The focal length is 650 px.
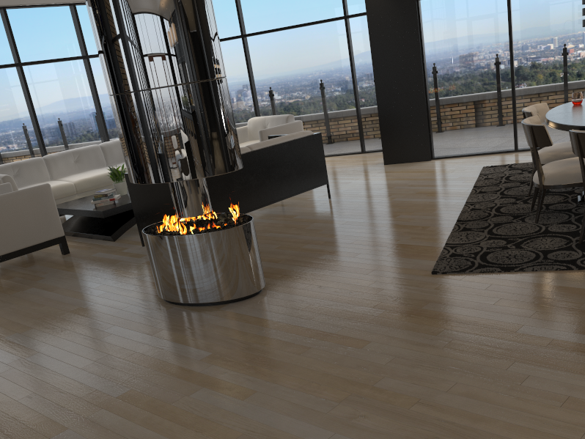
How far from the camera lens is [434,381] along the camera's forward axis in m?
2.97

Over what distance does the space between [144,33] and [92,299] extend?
7.05ft

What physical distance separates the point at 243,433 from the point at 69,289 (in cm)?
322

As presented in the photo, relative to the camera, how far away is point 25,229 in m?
6.52

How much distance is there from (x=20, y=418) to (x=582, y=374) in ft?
9.11

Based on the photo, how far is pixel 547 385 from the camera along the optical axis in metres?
2.76

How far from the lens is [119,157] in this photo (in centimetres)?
961

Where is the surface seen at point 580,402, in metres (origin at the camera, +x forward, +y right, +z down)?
(2.59, 1.20, 0.76)

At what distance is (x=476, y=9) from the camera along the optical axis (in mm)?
8209

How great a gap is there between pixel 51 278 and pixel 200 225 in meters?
2.20

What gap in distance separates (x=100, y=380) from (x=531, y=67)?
6672mm

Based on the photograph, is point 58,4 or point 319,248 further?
point 58,4

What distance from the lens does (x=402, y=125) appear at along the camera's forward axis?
8.80m

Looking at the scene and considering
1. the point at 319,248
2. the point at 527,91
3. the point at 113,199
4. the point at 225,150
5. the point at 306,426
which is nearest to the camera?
the point at 306,426

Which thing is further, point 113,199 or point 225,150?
point 113,199

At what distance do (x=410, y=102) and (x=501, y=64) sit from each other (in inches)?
47.4

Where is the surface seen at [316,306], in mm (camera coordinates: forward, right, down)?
(4182, 155, 568)

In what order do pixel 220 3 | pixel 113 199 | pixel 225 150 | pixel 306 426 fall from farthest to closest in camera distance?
pixel 220 3 > pixel 113 199 > pixel 225 150 > pixel 306 426

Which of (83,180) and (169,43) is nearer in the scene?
(169,43)

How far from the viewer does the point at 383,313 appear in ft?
12.7

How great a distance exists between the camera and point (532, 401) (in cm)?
267

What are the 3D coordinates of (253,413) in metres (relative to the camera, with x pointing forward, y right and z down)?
(2.96, -0.18, 0.91)

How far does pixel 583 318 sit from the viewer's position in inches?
132
